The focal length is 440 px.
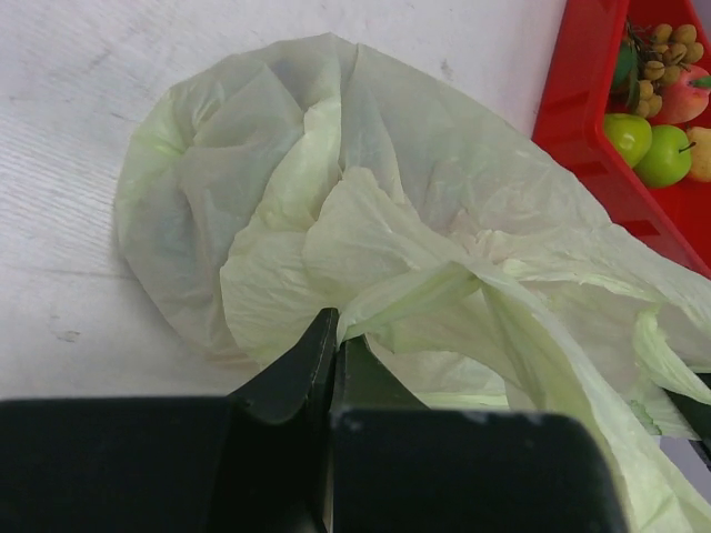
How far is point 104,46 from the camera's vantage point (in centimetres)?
23.3

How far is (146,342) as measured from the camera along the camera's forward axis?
0.246 metres

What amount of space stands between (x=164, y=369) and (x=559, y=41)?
1.732ft

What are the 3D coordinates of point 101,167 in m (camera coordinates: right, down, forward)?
(-0.135, -0.056, 0.233)

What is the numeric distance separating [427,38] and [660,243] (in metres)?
0.405

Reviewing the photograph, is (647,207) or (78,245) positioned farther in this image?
(647,207)

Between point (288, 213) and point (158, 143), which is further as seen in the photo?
point (158, 143)

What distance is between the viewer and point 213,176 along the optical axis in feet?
0.701

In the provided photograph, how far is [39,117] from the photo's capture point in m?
0.217

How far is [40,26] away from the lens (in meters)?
0.217

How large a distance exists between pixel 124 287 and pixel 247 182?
3.77 inches

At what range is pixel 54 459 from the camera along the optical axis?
3.0 centimetres

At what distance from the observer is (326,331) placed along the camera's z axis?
4.72 inches

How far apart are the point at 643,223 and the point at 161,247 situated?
1.751ft

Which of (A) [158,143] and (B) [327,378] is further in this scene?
(A) [158,143]

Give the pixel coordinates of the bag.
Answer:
(333, 199)

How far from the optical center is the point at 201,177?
0.216 m

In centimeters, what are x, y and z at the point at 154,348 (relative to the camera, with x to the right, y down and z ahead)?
(-11.4, 4.4, 24.9)
